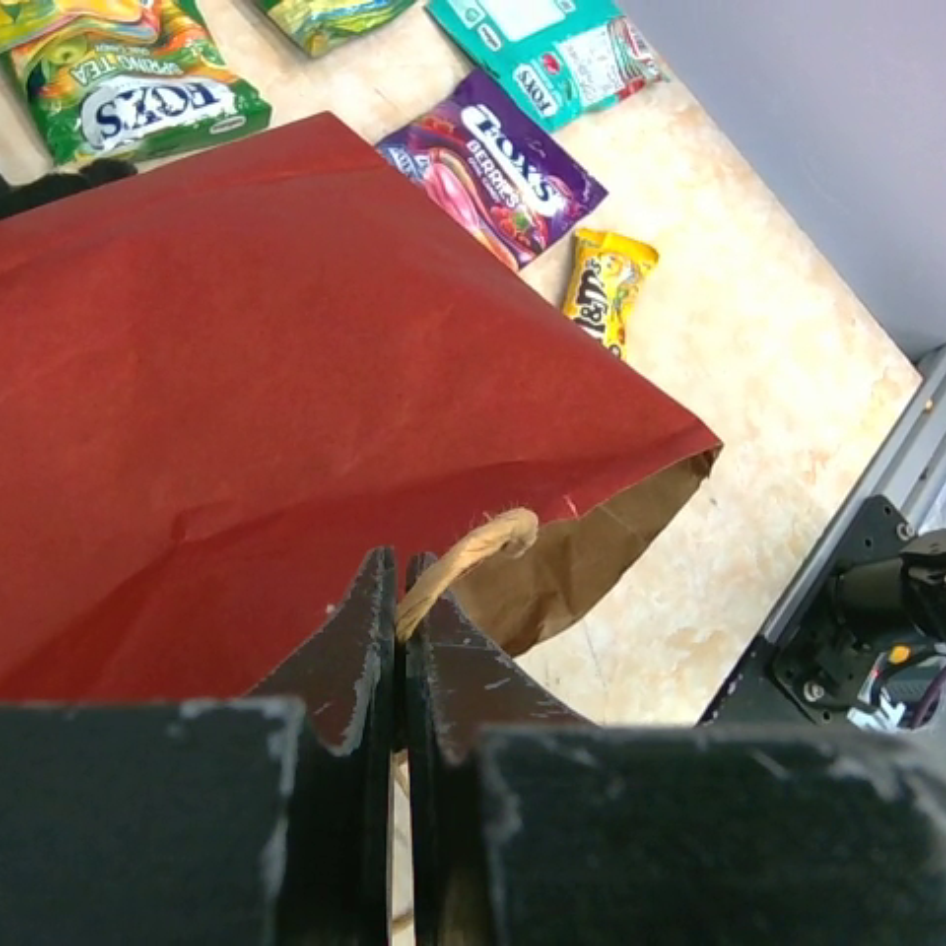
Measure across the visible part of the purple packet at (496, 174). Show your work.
Actual size ≈ 12.4 cm
Edges: (431, 111), (560, 236)
Size in the image = √((560 − 431)² + (236 − 111)²) = 180 px
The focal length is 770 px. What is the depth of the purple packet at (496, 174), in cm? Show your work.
Depth = focal length × actual size / size in the image = 770 × 12.4 / 180 = 53.0 cm
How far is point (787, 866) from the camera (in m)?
0.029
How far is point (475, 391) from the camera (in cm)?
24.4
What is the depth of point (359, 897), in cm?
6.4
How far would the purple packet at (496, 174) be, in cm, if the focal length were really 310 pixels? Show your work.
Depth = focal length × actual size / size in the image = 310 × 12.4 / 180 = 21.4 cm
